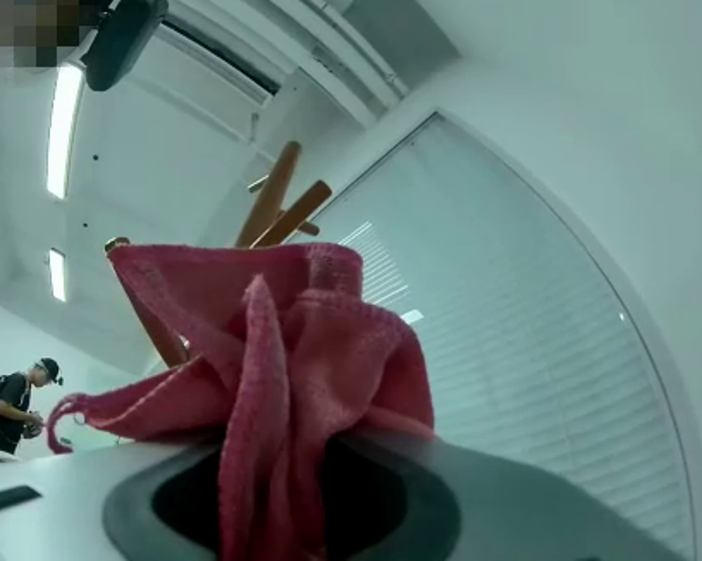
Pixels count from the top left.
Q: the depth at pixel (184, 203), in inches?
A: 77.4 inches or so.
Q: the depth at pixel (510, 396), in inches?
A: 14.7 inches or so.
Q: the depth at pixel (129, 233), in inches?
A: 80.5 inches or so.
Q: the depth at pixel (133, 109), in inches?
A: 52.1 inches or so.
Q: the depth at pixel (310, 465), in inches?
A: 2.9 inches or so.
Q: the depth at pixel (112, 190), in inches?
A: 67.0 inches or so.
